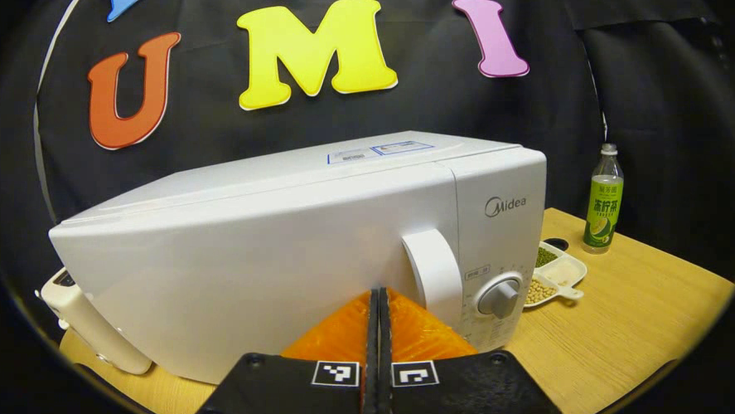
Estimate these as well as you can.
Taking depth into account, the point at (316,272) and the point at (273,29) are 57 cm apart.
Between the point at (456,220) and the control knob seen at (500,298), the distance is 8 cm.
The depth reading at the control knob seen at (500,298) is 16 cm.
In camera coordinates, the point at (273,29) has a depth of 42 cm.
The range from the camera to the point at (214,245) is 12 cm.
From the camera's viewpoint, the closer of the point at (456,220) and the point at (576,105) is the point at (456,220).
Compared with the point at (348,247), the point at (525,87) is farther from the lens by 39 cm.
